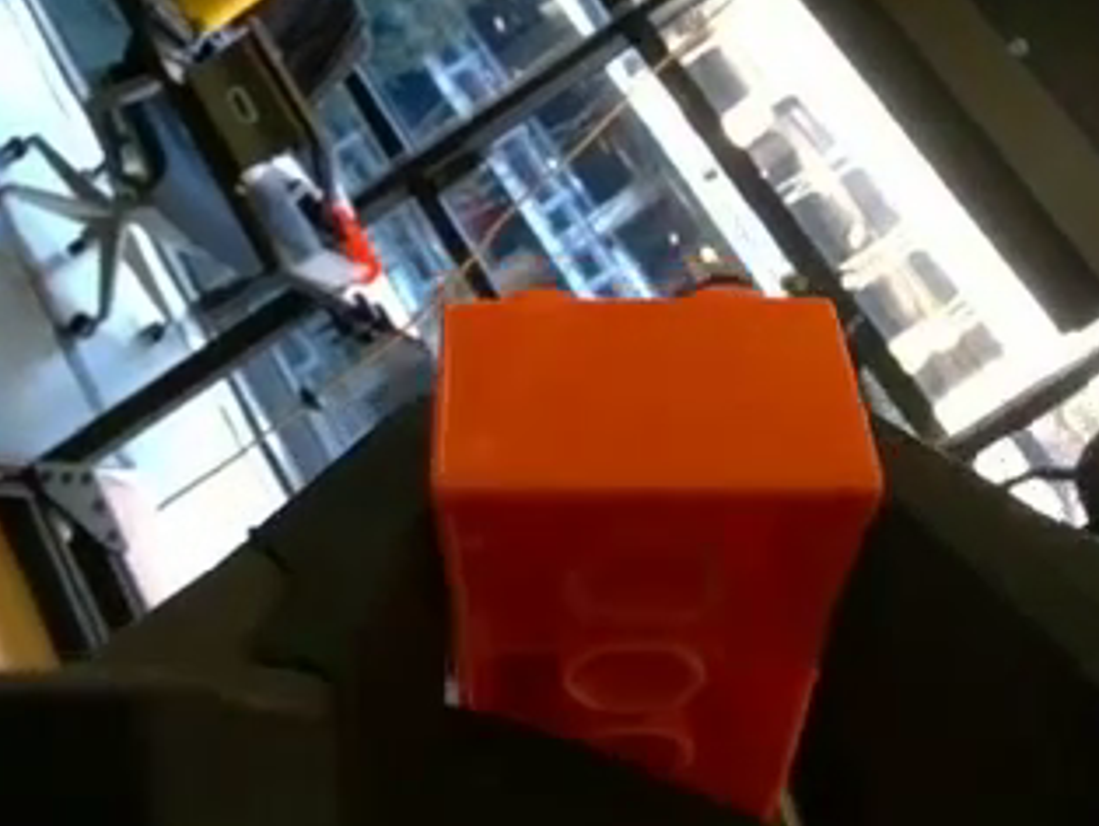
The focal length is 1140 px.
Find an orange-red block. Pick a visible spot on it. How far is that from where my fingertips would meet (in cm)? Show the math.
Where the fingertips would meet: at (616, 457), depth ≈ 11.0 cm
Orange-red block: at (652, 463), depth ≈ 7.8 cm
Forward = object depth − fingertip depth = 7.8 − 11.0 = -3.2 cm
Right of the fingertips ≈ 0.0 cm
Down from the fingertips ≈ -0.5 cm
Total distance = √(forward² + right² + down²) = √((-3.2)² + 0.0² + (-0.5)²) = 3.2 cm
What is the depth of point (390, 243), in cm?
365.7
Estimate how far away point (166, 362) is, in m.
3.210
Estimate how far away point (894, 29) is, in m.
3.419
